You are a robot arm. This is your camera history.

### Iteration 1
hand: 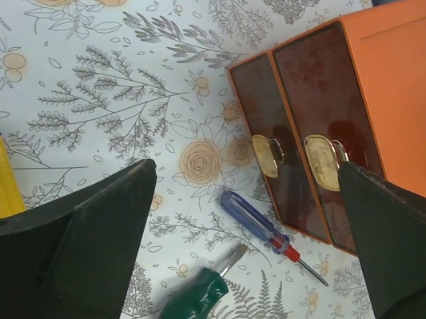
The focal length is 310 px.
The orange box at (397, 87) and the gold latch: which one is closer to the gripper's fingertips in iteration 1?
the gold latch
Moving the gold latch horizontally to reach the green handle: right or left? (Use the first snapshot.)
left

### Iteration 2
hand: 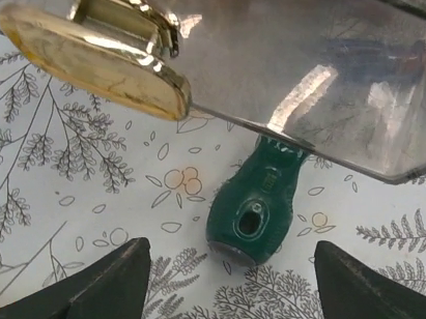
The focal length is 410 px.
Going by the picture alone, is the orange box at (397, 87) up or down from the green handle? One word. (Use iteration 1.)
up
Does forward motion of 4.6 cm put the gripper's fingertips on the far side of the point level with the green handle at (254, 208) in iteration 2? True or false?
true
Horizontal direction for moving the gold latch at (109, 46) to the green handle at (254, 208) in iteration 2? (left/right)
right
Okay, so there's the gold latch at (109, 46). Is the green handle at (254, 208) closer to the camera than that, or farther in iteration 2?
farther
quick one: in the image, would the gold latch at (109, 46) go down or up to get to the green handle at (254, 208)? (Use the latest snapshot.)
down
